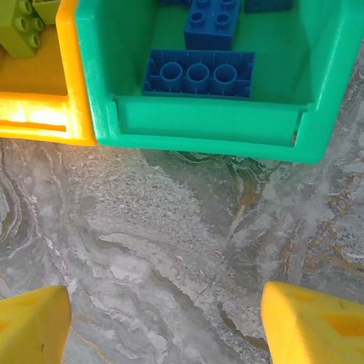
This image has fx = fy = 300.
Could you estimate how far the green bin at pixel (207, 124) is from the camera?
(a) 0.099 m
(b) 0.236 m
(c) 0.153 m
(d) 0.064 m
c
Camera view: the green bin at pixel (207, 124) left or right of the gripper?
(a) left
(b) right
b
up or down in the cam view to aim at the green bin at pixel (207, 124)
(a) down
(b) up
b
